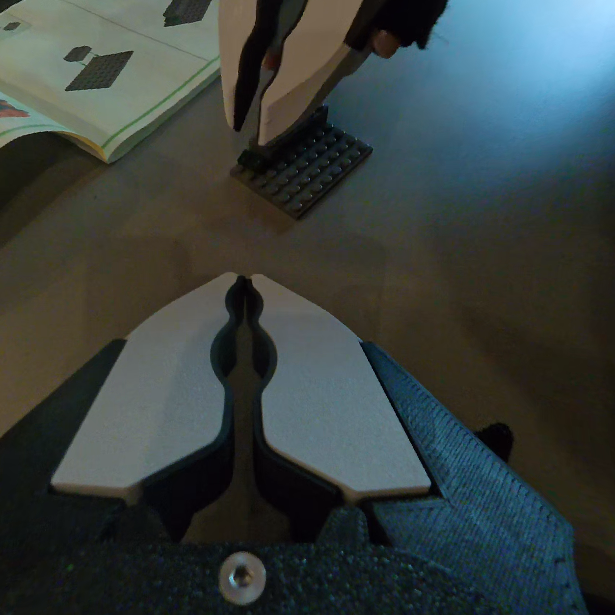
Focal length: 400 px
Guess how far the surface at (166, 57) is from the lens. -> About 9.8 inches.
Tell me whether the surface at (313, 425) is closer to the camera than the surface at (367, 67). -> Yes.
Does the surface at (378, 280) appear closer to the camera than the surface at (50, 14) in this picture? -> Yes.
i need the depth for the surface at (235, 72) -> About 6.8 inches.
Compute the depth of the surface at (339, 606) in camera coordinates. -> About 1.9 inches.
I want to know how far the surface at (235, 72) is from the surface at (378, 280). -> About 4.5 inches.
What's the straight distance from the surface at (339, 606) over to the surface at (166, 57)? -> About 11.8 inches.
